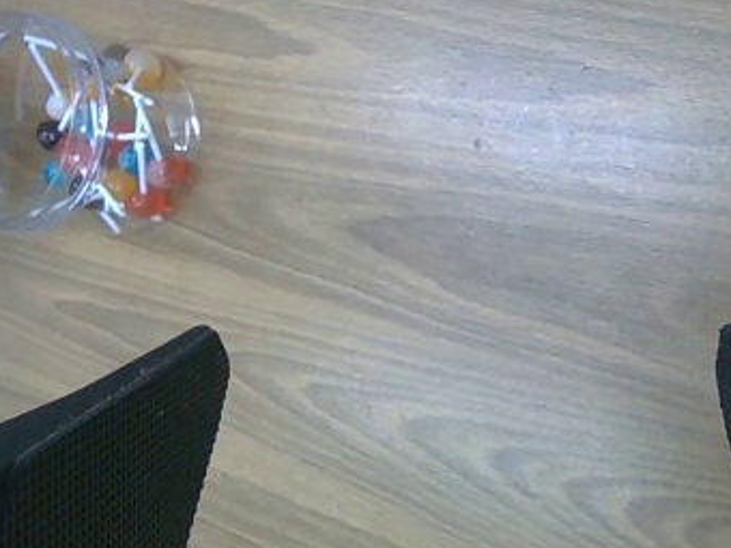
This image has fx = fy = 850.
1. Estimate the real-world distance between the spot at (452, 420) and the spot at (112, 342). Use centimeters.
16.9
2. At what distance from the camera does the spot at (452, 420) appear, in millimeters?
304
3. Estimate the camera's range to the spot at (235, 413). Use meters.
0.357
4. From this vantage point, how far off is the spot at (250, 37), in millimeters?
350
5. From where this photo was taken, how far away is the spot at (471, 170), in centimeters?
29.7
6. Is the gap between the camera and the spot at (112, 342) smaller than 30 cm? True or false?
false
